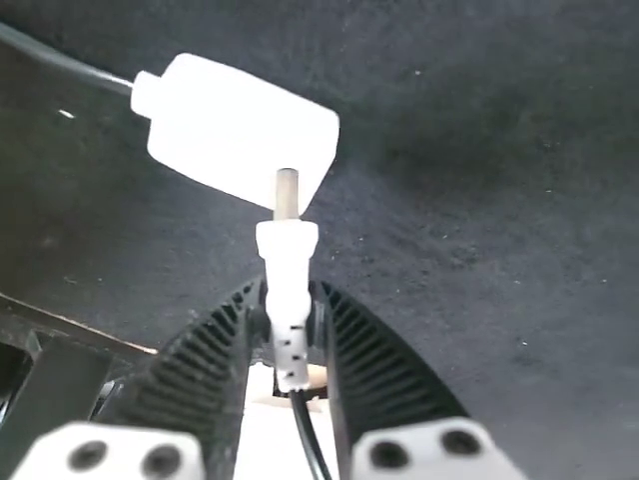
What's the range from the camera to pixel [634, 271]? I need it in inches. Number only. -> 7
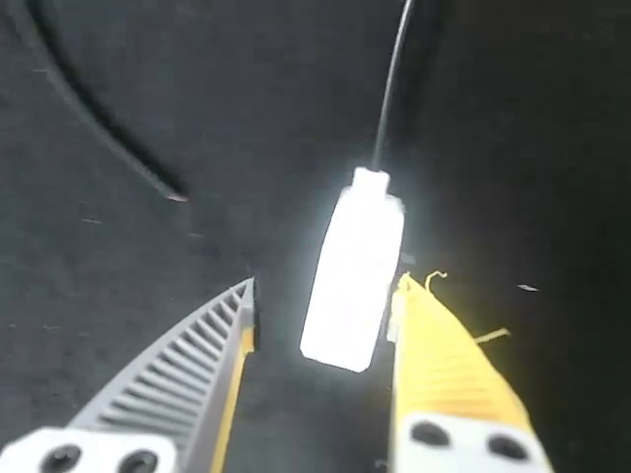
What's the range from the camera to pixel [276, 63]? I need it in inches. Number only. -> 5
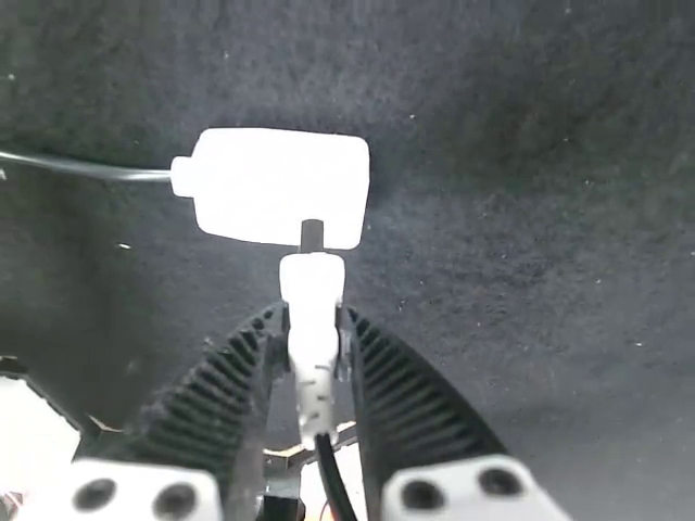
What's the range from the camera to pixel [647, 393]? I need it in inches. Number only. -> 9
